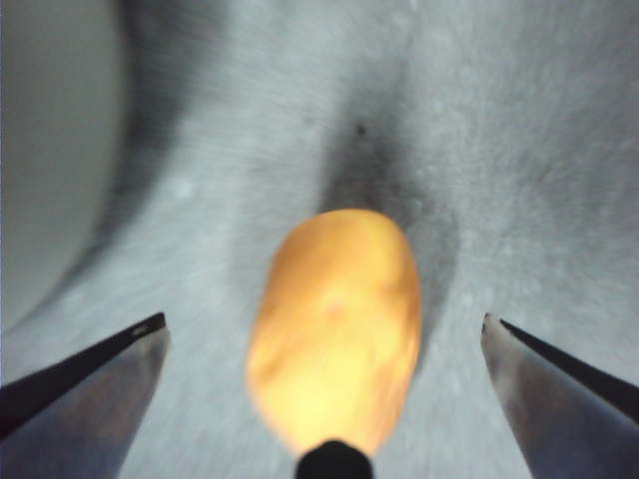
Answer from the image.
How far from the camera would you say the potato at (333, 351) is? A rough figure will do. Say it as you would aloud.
Fourteen centimetres
